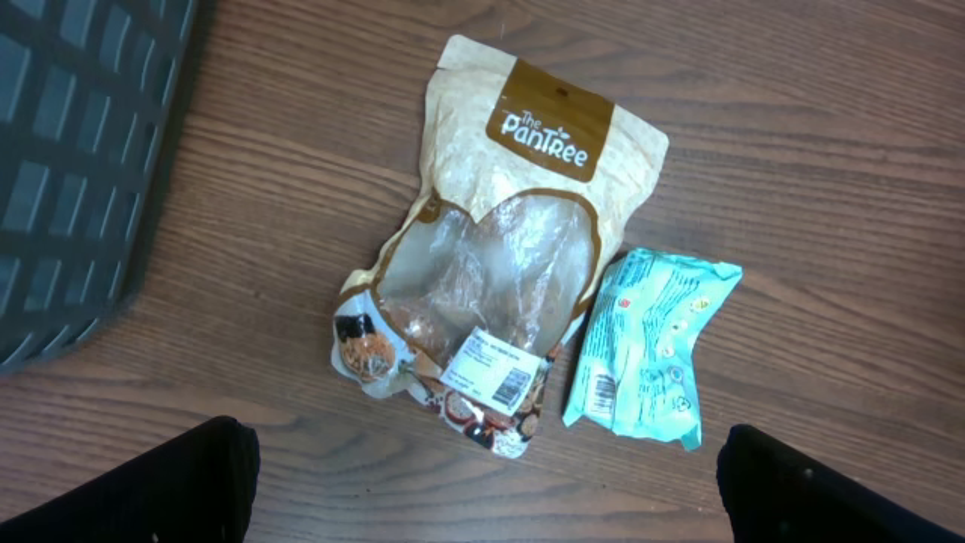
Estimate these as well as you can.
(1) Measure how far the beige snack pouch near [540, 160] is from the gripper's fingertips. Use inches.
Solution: About 8 inches
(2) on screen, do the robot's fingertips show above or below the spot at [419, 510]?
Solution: Above
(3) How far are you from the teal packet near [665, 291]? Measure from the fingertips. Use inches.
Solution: About 9 inches
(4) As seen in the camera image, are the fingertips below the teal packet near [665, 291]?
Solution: Yes
